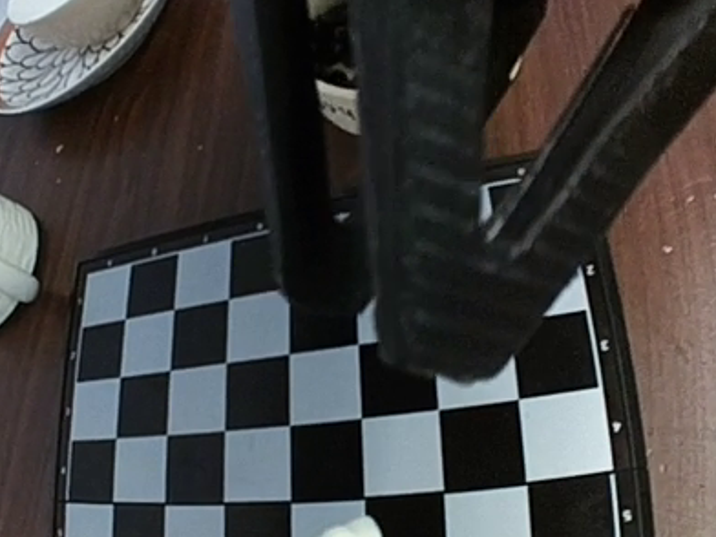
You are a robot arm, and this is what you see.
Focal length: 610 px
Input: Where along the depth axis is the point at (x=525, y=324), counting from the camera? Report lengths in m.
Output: approx. 0.068 metres
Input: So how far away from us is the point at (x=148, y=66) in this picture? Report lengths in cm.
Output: approx. 41.3 centimetres
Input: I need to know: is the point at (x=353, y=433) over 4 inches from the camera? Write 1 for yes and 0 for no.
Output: 1
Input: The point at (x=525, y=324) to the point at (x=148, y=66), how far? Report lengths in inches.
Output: approx. 16.3 inches
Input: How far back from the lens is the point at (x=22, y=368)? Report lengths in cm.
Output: approx. 33.9 centimetres
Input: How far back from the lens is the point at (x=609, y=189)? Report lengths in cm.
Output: approx. 6.6 centimetres
